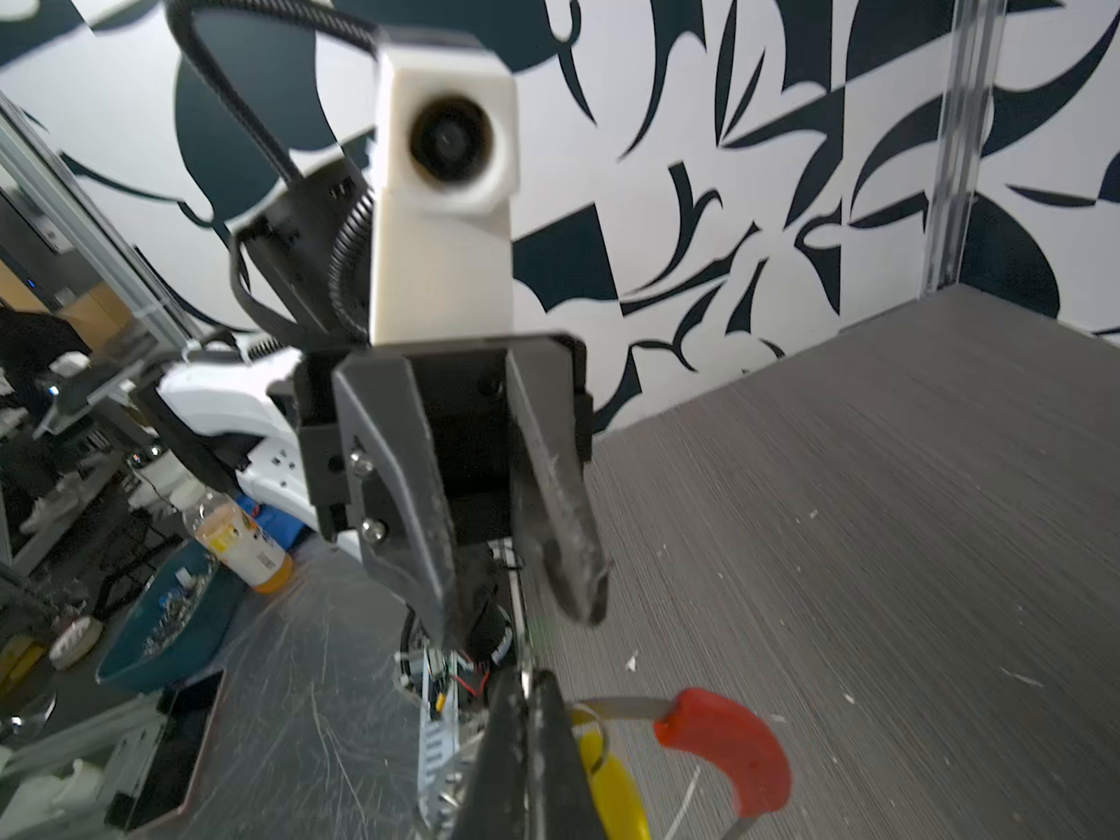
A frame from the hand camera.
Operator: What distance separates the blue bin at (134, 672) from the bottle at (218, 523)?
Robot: ~19.9 centimetres
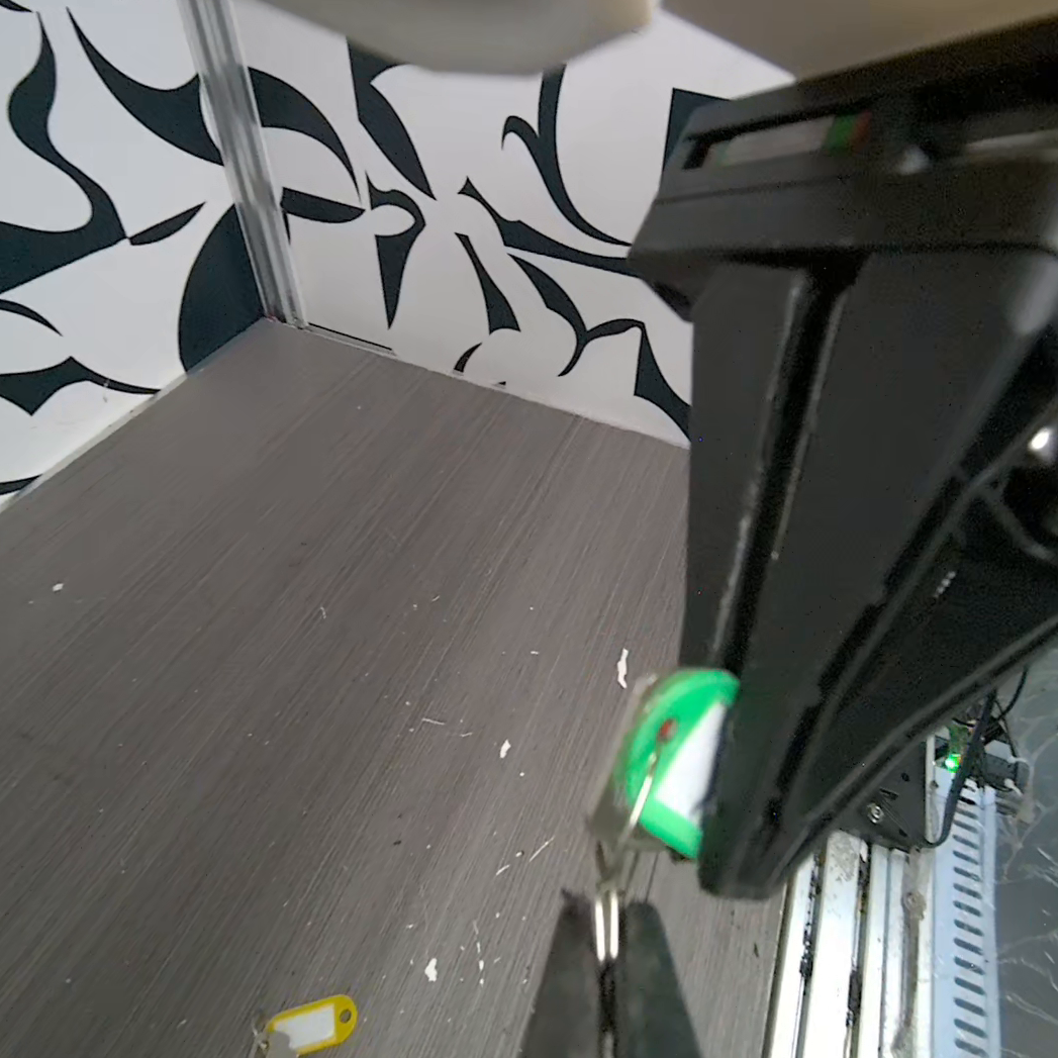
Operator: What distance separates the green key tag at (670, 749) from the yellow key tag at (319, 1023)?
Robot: ~39.0 centimetres
